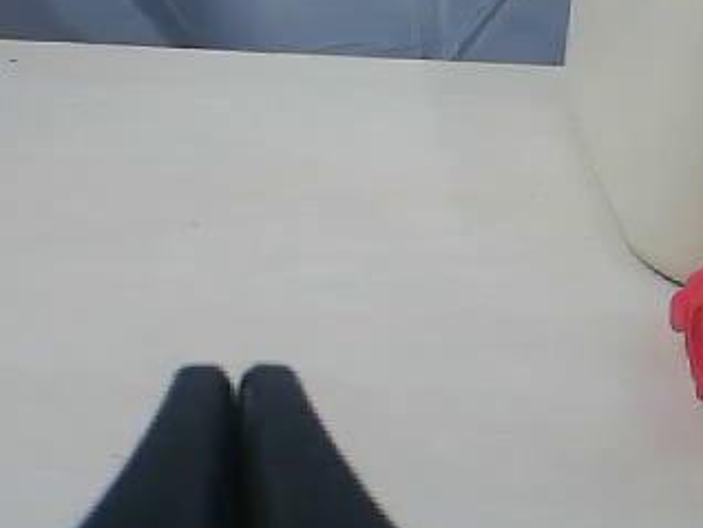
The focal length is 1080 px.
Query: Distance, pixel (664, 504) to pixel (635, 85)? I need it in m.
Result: I get 0.188 m.
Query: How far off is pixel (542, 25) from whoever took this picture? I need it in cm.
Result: Looks like 84.4 cm.
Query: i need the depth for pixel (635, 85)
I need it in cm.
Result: Roughly 48.9 cm.
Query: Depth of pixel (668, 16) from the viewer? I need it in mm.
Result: It's roughly 449 mm from the lens.
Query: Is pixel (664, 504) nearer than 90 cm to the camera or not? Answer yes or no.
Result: Yes.
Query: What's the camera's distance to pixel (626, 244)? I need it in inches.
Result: Roughly 20.6 in.
